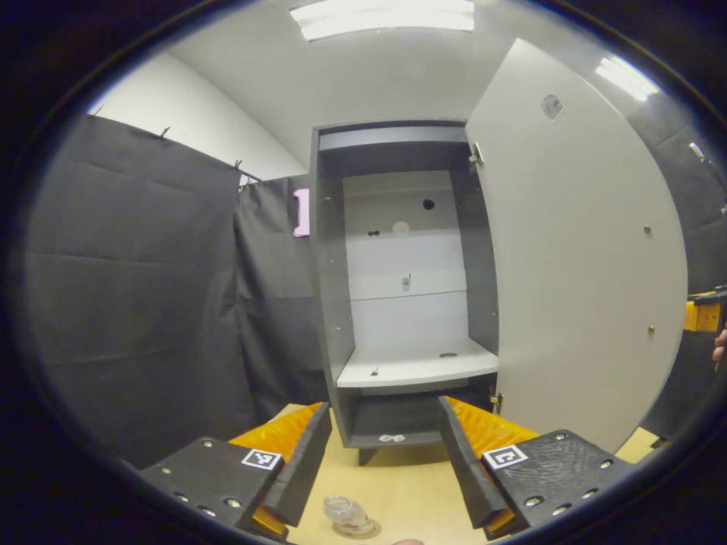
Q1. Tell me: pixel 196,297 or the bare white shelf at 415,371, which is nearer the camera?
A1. bare white shelf at 415,371

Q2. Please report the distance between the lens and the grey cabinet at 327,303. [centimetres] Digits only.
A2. 49.3

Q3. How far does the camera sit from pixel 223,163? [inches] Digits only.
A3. 44.6

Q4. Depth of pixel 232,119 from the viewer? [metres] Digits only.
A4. 1.563

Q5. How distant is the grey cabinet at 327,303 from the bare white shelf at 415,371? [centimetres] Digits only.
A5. 25.0

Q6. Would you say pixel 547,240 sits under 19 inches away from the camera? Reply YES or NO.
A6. YES.

